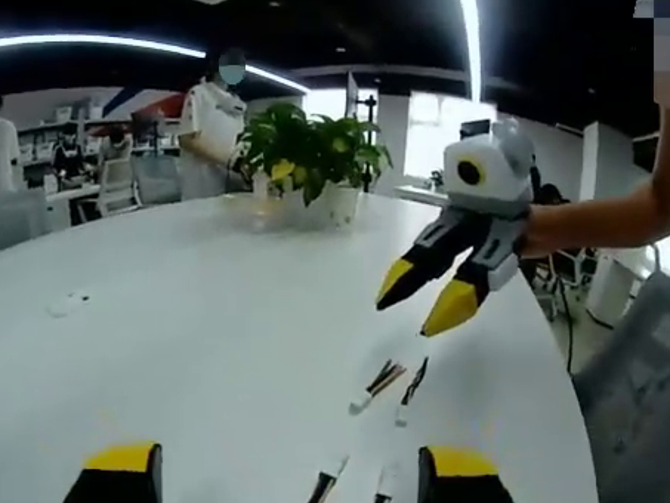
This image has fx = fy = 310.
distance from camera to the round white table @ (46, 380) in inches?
6.6
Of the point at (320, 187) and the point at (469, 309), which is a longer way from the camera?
point at (320, 187)
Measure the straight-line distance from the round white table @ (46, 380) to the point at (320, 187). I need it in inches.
25.0
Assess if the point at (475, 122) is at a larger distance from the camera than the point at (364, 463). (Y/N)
Y
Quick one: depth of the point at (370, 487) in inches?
5.8
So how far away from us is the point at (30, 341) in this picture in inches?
8.3
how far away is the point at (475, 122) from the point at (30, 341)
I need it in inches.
129.3
